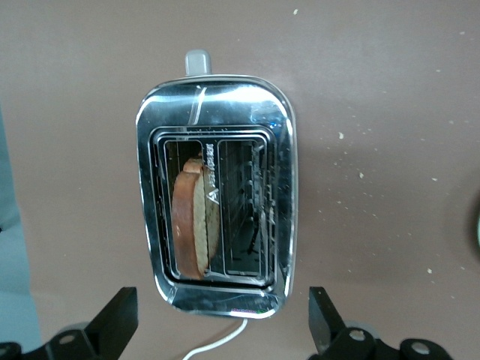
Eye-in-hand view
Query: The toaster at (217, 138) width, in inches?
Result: 5.9 in
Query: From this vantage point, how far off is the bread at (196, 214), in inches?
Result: 9.6 in
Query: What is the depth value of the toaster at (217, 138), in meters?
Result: 0.259 m
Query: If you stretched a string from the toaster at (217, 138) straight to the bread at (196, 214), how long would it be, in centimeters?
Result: 7.0 cm
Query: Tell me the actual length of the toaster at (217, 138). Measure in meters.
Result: 0.242 m
